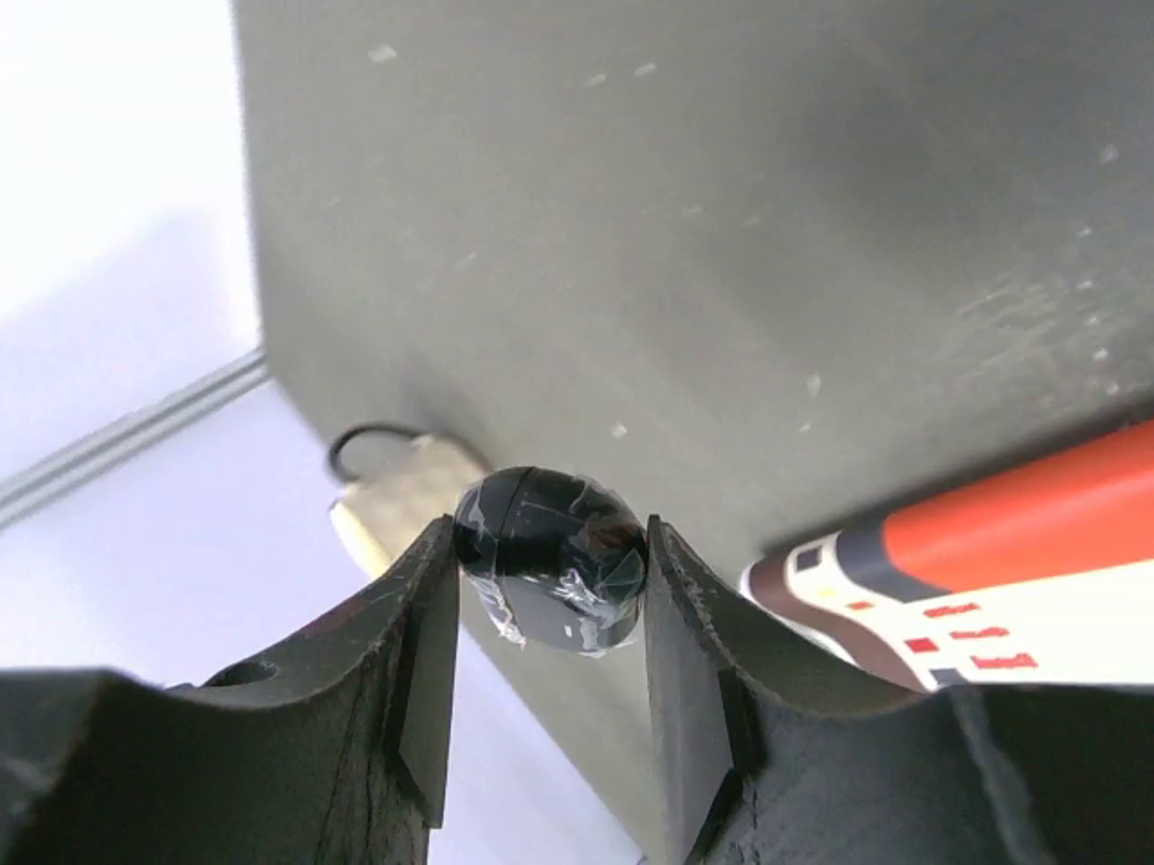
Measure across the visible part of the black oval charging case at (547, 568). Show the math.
True size ≈ 3.6 cm
Edge pixels: (537, 641), (561, 473)
Size in the image = √((561 − 537)² + (641 − 473)²) = 170 px
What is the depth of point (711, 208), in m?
0.214
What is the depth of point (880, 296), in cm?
18.8
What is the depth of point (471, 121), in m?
0.275
